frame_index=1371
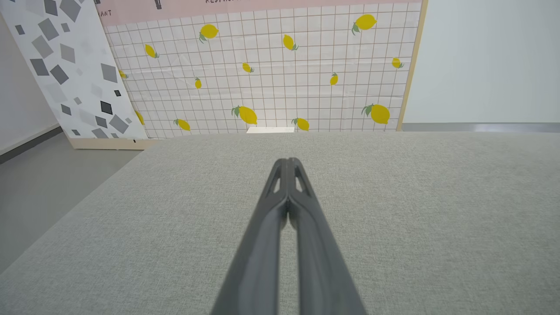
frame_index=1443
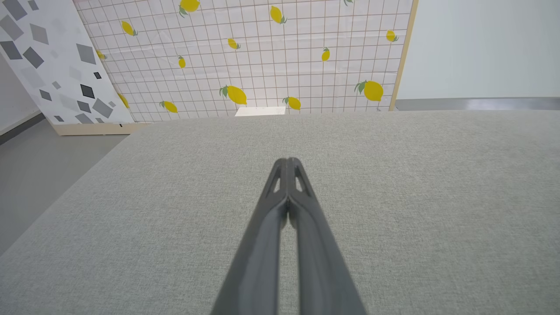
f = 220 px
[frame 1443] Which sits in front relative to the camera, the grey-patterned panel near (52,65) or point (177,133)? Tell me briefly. Pretty sure it's point (177,133).
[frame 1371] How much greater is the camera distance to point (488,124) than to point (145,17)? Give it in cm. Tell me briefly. By about 21.0 cm.
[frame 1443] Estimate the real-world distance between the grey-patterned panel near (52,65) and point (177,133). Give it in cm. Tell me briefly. approx 105.7 cm
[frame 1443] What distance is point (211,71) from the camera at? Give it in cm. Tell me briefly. Point (211,71) sits about 89.4 cm away.
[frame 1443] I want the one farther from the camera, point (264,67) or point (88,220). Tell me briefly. Point (264,67) sits farther back.
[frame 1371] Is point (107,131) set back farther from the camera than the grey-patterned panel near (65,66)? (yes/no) Yes.
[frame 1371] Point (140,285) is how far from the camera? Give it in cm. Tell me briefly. Point (140,285) sits about 20.4 cm away.
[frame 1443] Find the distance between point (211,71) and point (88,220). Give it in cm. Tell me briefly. ~75.7 cm
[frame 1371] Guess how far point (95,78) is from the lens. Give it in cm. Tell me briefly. 99.3 cm or so.
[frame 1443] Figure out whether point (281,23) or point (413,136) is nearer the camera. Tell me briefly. That would be point (413,136).
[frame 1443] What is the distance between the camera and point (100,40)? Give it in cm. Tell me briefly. It's about 85.1 cm away.
